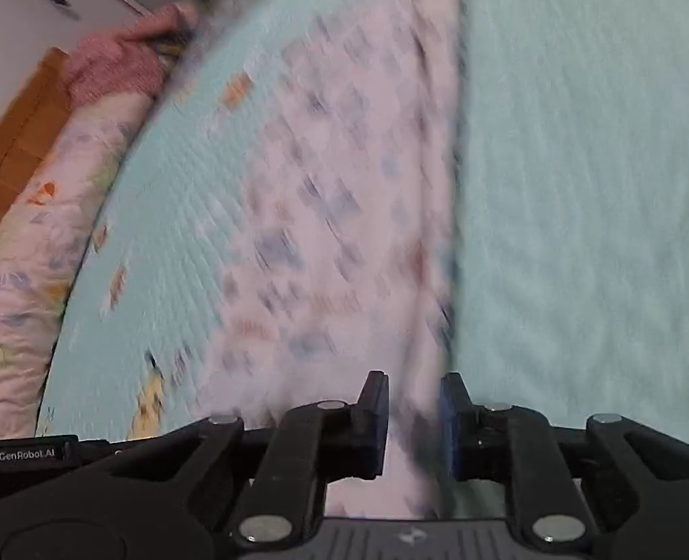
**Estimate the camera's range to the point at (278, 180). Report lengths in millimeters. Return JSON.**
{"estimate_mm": 367}

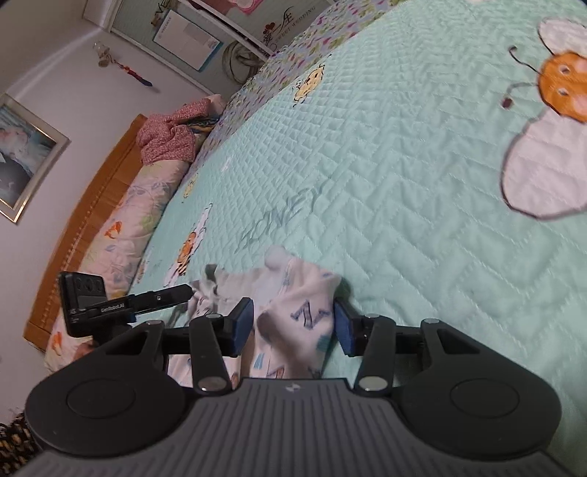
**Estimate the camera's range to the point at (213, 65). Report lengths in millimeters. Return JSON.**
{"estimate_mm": 2025}

